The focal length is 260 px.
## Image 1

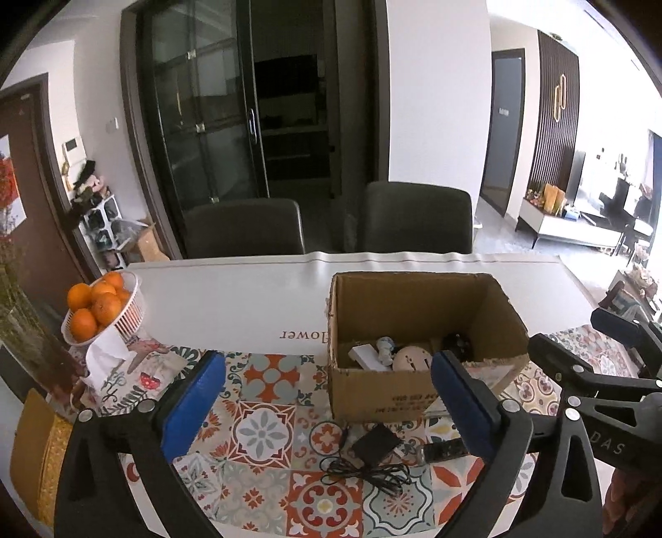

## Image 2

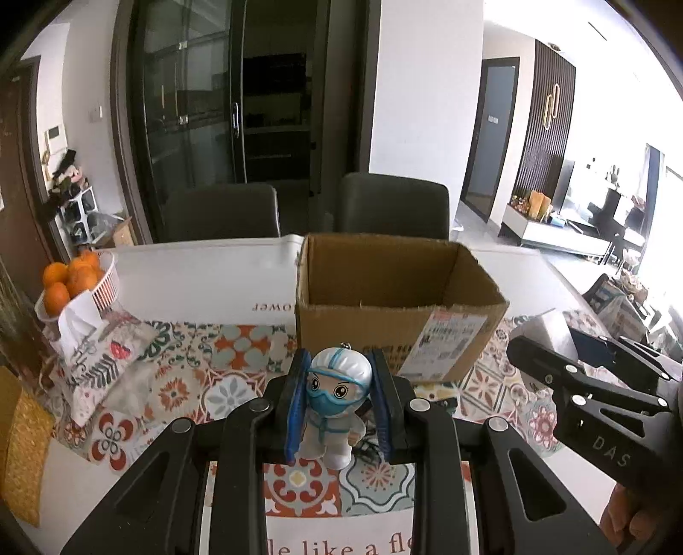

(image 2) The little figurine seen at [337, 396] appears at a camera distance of 8.9 centimetres.
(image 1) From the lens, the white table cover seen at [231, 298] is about 53.4 centimetres away.
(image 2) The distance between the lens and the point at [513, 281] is 56.4 centimetres.
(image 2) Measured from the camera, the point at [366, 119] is 115.1 centimetres away.
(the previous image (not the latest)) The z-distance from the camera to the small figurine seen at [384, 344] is 38.0 centimetres.
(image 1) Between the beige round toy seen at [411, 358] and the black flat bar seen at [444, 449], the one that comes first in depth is the black flat bar.
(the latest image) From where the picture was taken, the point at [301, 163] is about 301.2 centimetres away.
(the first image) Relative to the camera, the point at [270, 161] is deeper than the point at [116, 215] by 166.3 centimetres.
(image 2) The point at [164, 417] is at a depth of 27.6 centimetres.
